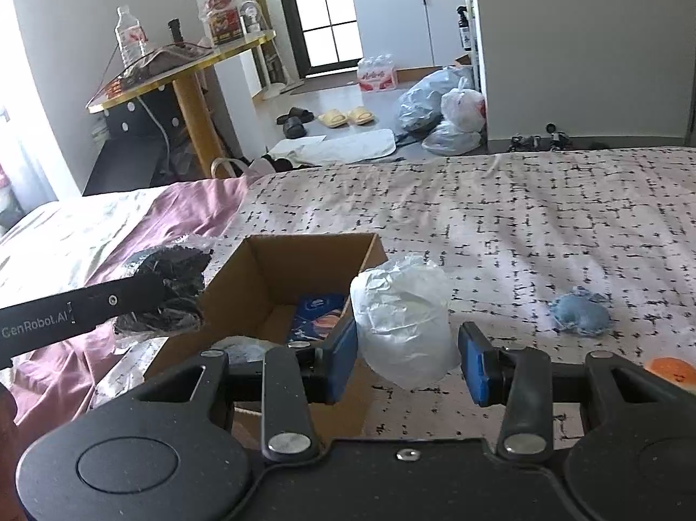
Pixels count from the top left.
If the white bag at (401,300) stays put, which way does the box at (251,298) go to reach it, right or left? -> Right
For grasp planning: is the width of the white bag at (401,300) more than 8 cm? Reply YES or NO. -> NO
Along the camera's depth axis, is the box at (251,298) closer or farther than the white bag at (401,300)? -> Farther
